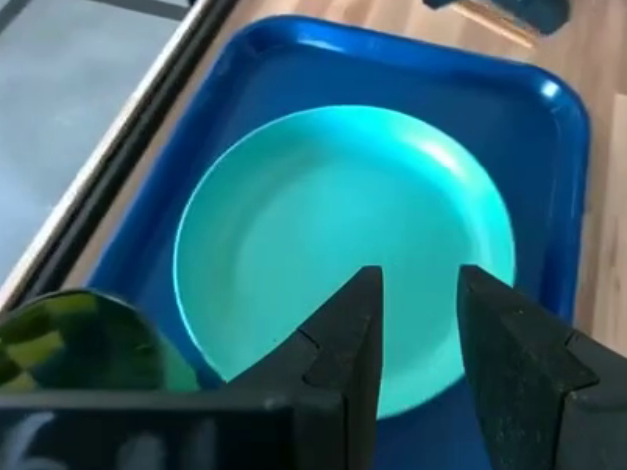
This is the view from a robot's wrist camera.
**Is my hand nearer to the dark blue tray located at (x=298, y=63) or to the mint-green plate located at (x=347, y=189)?**
the mint-green plate

**Does reaching the green cup located at (x=75, y=341) mean moving the hand left or right?**
left

**How far in front of the tool tip does the green cup located at (x=75, y=341) sit along the gripper's pointing direction, ignoring sideways offset? Don't use digits.**
one hundred nineteen millimetres

**How much higher or lower than the tool line is the green cup located at (x=75, y=341), as seen by the wrist camera? Don't use digits.**
down by ninety-eight millimetres

